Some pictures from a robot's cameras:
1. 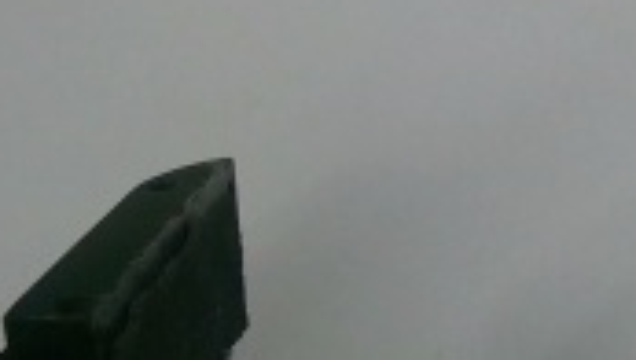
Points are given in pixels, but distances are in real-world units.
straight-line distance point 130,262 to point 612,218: 14.4 cm.
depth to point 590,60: 21.7 cm.
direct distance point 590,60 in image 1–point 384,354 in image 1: 10.3 cm.
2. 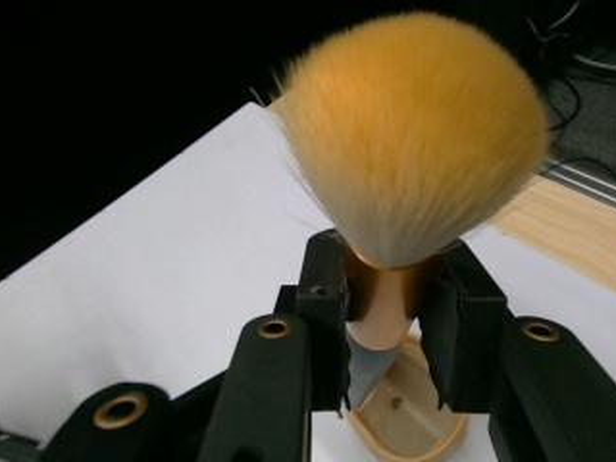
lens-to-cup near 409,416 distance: 29.1 cm.
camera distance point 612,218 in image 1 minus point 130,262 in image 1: 11.2 cm.
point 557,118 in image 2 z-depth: 142.3 cm.
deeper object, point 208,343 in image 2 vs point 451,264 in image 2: Point 208,343 in image 2.
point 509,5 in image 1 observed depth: 22.9 cm.
